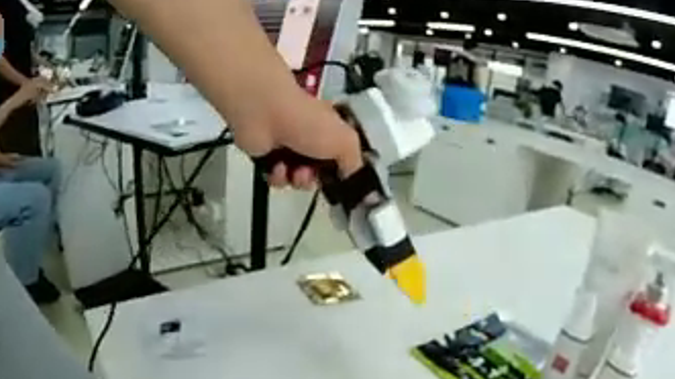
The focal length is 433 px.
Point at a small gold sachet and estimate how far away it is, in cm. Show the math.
Location: (323, 290)
Edges: (300, 289), (353, 289)
Span in pixels = 353 − 300 = 53 px
Real span ≈ 6.4 cm
Depth = focal length × real span / span in pixels = 433 × 6.4 / 53 = 52.3 cm
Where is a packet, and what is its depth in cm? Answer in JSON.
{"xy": [484, 355], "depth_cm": 42.7}
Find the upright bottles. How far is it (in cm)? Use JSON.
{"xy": [618, 367], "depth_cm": 29.4}
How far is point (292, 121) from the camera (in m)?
0.284
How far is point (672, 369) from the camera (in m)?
0.432
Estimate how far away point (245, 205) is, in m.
2.021
